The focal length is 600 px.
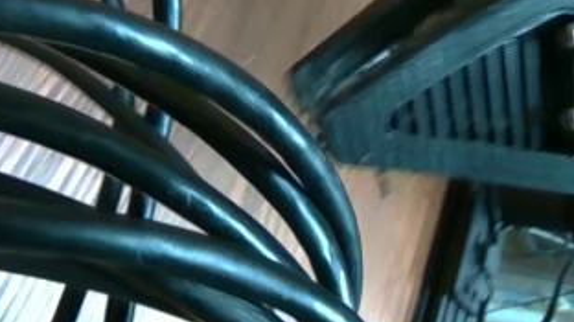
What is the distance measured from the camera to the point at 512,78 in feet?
0.444

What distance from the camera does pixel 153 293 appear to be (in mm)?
70

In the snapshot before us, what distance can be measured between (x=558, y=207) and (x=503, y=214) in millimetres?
44

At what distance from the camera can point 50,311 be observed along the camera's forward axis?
202 millimetres

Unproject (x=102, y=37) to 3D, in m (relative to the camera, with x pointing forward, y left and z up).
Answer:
(0.074, 0.021, 0.014)

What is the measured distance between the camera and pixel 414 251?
397 mm

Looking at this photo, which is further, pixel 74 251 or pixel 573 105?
pixel 573 105

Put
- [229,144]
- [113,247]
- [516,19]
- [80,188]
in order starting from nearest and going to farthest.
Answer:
[113,247] → [229,144] → [516,19] → [80,188]

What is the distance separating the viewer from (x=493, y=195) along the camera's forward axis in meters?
0.424

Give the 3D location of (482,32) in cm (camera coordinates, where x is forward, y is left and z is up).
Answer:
(12.8, -4.3, 2.8)

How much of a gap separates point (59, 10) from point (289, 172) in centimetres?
3.6

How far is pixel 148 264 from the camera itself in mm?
66

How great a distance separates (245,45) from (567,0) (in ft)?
0.523

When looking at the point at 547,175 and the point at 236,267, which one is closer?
the point at 236,267

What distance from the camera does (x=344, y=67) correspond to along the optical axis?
6.79 inches

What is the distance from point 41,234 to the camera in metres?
0.064

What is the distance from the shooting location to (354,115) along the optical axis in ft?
0.448

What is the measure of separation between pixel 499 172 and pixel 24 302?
14.8cm

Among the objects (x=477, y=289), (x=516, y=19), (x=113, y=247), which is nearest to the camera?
(x=113, y=247)

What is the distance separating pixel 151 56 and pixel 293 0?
0.217m

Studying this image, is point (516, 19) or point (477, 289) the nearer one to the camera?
point (516, 19)

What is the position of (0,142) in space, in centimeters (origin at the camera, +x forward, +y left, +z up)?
(18.7, 8.2, 0.5)

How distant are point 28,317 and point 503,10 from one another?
0.166 metres
